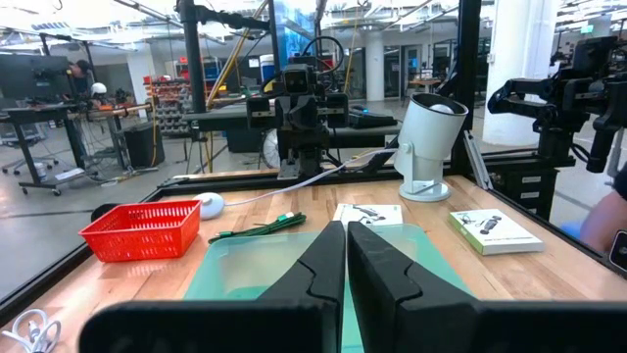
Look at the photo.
Q: Which is closer to the camera if you compare pixel (x=98, y=146) and pixel (x=217, y=249)? Use a full sentence.
A: Checking pixel (x=98, y=146) against pixel (x=217, y=249), the one with less depth is pixel (x=217, y=249).
Q: Estimate how far from the lens pixel (x=24, y=24) is. Use a full sentence.
A: In camera coordinates, pixel (x=24, y=24) has a depth of 3.10 m.
Q: is pixel (x=78, y=107) behind pixel (x=361, y=290) depth-wise
A: yes
Q: Pixel (x=163, y=324) is how far from the camera? Use a full sentence.
A: The z-distance from the camera to pixel (x=163, y=324) is 0.03 m.
